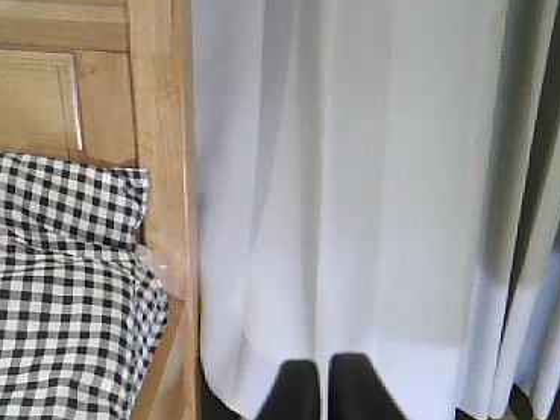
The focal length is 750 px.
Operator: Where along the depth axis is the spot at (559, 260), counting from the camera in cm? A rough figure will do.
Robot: Roughly 125 centimetres.
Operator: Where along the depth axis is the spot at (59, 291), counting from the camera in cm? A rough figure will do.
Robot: Roughly 81 centimetres.
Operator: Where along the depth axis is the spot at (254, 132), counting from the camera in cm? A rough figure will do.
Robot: Roughly 106 centimetres.
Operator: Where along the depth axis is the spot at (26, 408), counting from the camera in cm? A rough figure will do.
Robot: Roughly 70 centimetres.
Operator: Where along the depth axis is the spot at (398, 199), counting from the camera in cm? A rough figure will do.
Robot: Roughly 105 centimetres.
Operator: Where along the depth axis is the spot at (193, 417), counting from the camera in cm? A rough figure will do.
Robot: Roughly 117 centimetres.
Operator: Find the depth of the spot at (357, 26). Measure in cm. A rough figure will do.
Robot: Roughly 94 centimetres.
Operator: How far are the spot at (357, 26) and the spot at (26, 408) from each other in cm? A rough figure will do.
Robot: Roughly 58 centimetres.
